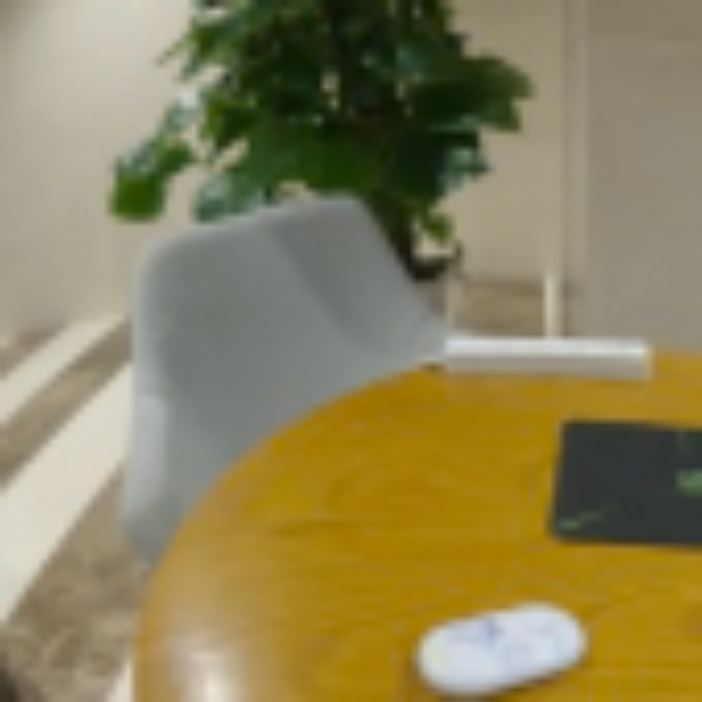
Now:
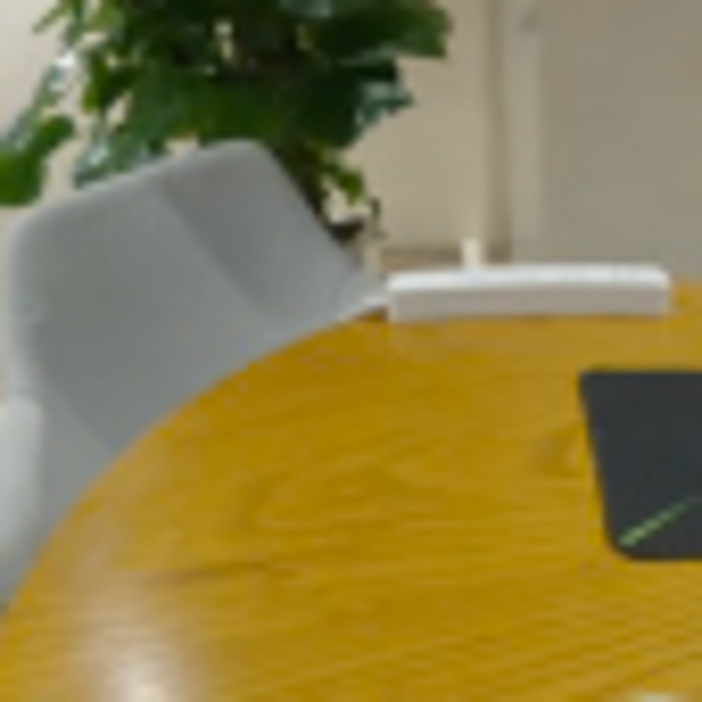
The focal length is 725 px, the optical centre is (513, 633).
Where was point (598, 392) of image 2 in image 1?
[572, 434]
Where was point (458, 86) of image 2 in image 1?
[542, 134]
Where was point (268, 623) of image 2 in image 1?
[343, 557]
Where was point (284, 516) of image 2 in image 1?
[359, 500]
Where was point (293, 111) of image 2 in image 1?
[388, 166]
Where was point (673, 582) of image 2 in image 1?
[581, 554]
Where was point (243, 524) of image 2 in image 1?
[333, 502]
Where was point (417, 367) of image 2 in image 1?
[457, 411]
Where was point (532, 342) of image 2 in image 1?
[540, 398]
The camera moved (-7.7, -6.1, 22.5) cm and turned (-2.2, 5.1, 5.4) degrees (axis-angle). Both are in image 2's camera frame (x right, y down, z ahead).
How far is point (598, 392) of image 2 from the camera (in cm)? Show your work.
In image 1: (572, 434)
Lens distortion: too large to triangulate
Estimated depth: about 45.3 cm
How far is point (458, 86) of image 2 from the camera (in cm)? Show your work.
In image 1: (542, 134)
Lens distortion: too large to triangulate
Estimated depth: about 267.1 cm
